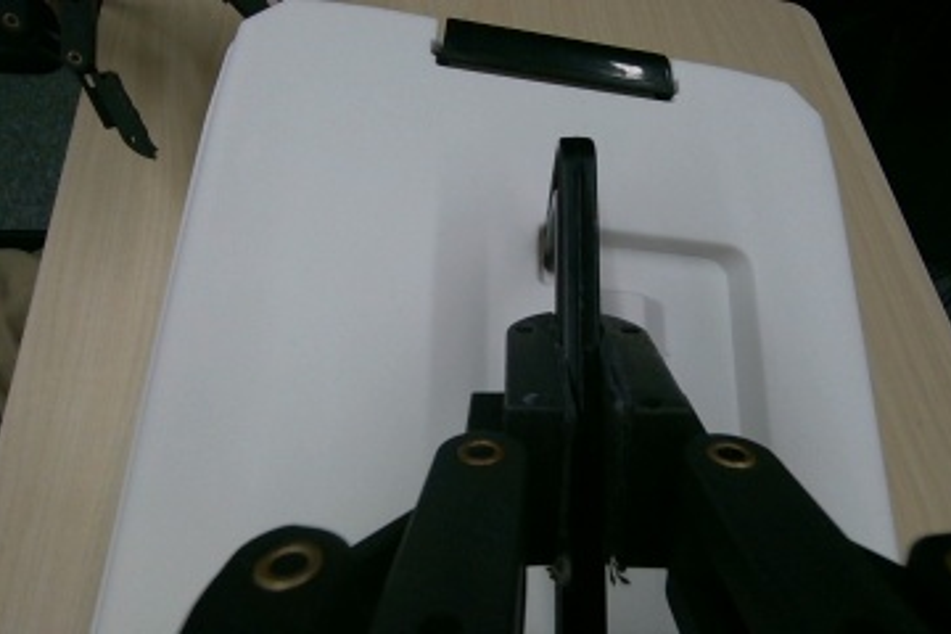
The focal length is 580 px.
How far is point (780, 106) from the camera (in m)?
0.168
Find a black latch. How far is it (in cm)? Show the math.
Pixel: (556, 62)
Edge pixels: (436, 39), (673, 79)
Size in the image = √((673 − 436)² + (79 − 39)²) = 240 px
Actual size ≈ 6.5 cm
Distance from the camera = focal length × actual size / size in the image = 580 × 6.5 / 240 = 15.7 cm
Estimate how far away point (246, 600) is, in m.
0.051
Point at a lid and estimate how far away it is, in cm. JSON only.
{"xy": [352, 328], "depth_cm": 11.1}
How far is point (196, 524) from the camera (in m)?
0.091
